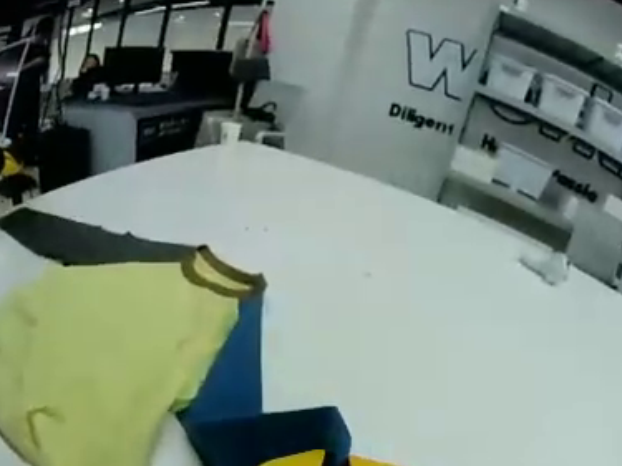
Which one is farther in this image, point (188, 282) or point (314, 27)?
point (314, 27)

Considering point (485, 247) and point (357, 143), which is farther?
point (357, 143)

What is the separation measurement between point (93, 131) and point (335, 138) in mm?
1906

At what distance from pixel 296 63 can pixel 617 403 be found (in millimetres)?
2749

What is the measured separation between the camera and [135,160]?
2137 millimetres

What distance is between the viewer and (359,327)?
1.427 ft

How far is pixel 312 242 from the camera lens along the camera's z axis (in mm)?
624

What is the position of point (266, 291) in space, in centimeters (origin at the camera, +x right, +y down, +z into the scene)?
(-6.1, 7.8, 46.8)

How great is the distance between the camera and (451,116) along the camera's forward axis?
2404 millimetres

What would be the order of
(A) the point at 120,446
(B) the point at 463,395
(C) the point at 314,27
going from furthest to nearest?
(C) the point at 314,27 → (B) the point at 463,395 → (A) the point at 120,446

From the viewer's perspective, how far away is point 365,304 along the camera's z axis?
483 millimetres

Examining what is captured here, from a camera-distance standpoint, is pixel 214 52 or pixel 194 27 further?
pixel 194 27

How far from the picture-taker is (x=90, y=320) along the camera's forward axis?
342mm

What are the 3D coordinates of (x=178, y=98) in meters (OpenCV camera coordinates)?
(-1.019, -1.072, 2.451)

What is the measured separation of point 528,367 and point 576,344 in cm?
19.3

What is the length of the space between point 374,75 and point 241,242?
2422 mm

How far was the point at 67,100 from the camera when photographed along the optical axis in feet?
7.596

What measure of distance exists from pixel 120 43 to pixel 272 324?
5.559m

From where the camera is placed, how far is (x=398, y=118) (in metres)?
2.580

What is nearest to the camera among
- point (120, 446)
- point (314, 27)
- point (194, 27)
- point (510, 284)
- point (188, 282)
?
point (120, 446)

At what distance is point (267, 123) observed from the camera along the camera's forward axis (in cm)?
225.9

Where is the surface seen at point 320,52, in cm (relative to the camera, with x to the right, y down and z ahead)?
(5.6, -138.4, 241.6)

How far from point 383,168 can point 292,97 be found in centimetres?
91.8
